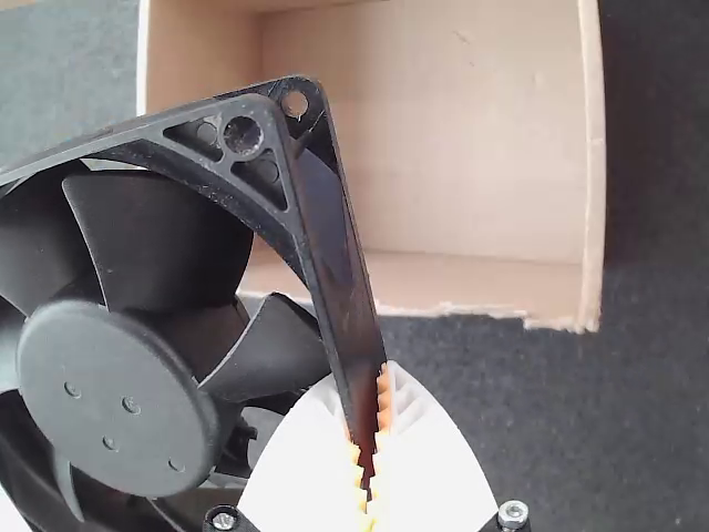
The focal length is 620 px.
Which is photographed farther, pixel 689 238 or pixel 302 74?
pixel 302 74

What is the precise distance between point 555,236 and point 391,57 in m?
0.11

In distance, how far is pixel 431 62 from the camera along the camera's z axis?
264mm

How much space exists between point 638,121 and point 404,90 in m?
0.11

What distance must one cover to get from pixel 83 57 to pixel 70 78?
0.064 feet

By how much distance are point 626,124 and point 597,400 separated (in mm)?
128

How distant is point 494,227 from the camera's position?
0.27 meters

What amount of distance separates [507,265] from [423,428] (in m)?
0.14

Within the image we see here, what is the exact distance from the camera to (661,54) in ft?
0.72

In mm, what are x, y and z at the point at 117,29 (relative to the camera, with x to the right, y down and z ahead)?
(-158, -162, 333)

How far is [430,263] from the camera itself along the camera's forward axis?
0.27m

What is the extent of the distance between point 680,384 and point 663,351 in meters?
0.02

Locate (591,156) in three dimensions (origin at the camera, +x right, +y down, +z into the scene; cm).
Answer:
(6.6, -3.5, 16.3)

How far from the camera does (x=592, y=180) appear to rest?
164 millimetres

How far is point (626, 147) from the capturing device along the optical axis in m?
0.24

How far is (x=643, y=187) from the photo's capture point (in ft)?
0.78

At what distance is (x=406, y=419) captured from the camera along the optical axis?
12.8 cm

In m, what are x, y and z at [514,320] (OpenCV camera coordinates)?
(0.069, 0.019, 0.272)

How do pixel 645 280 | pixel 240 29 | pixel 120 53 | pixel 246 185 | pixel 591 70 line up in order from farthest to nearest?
pixel 120 53 → pixel 240 29 → pixel 645 280 → pixel 591 70 → pixel 246 185

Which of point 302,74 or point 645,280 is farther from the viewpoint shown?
point 302,74

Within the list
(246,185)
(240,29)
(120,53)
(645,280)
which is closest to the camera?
(246,185)

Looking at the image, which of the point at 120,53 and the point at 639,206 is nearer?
the point at 639,206

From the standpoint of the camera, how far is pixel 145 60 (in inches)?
8.64
